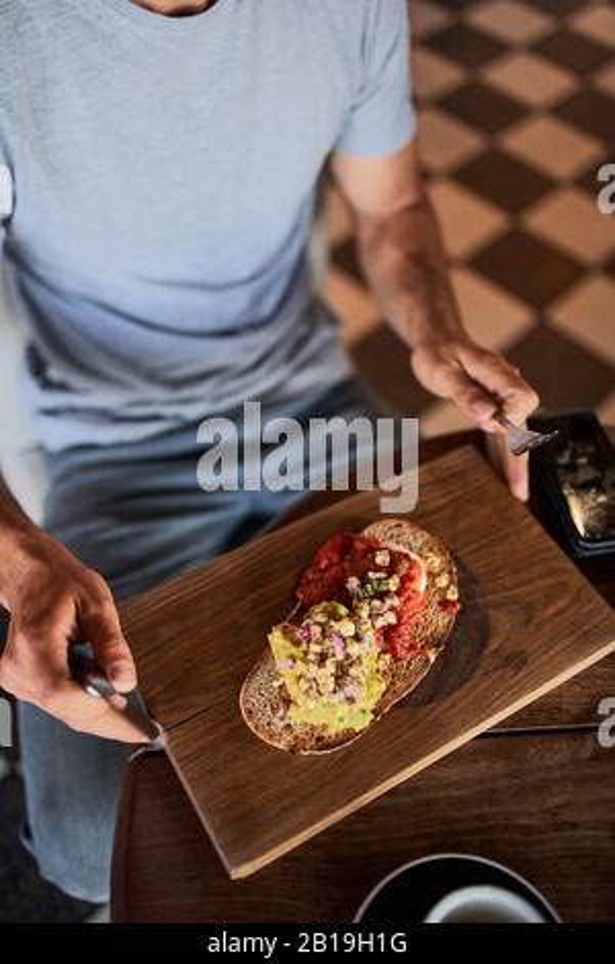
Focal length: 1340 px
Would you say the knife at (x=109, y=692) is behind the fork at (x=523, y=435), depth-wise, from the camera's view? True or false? false
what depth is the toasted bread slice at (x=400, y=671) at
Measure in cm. 104.5 cm
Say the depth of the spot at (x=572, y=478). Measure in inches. 46.3 in
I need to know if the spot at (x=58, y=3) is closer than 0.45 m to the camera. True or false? false
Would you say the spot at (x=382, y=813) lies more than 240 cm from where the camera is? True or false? false
